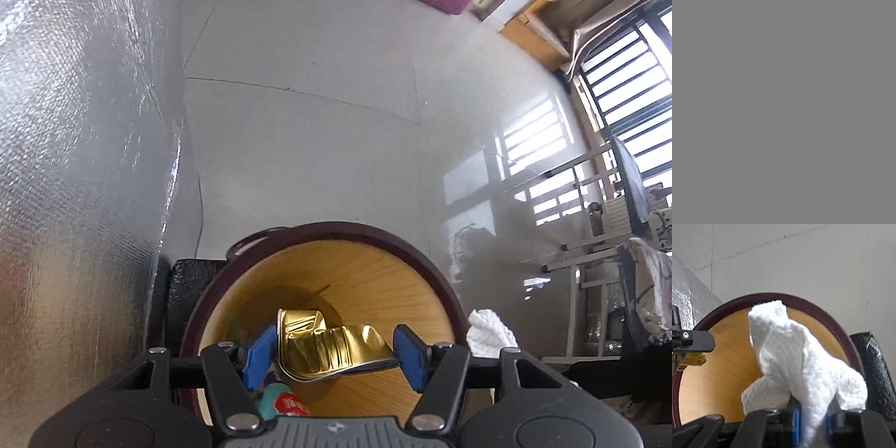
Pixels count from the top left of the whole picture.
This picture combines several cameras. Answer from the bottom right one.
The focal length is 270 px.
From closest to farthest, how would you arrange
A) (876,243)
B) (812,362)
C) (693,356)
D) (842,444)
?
(842,444), (812,362), (693,356), (876,243)

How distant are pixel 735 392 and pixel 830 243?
72.9cm

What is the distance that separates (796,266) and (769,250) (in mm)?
155

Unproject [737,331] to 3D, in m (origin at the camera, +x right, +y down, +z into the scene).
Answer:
(-0.066, -0.006, 0.384)

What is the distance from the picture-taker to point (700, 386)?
0.377 meters

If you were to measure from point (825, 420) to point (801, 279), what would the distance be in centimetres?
87.1

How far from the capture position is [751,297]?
1.105 feet

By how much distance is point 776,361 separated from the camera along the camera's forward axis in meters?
0.123

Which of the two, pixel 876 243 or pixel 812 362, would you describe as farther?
pixel 876 243

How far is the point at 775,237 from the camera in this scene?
1053 millimetres

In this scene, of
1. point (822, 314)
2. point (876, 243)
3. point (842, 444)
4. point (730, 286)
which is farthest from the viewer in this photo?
point (730, 286)

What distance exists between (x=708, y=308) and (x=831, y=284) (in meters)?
0.439

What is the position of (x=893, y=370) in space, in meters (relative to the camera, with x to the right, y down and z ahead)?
(0.321, 0.103, 0.745)

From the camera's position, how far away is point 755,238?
108.6 cm

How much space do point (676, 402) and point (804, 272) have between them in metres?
0.728

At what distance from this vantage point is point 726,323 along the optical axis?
0.366 metres

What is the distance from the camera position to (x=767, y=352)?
12.5 cm

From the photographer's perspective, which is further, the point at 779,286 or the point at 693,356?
the point at 779,286

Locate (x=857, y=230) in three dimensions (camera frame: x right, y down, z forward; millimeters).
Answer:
(275, -407, 951)

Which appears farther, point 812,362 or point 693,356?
point 693,356

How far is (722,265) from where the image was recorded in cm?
108.3

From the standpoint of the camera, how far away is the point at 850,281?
0.885 m

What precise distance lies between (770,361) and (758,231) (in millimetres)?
1081
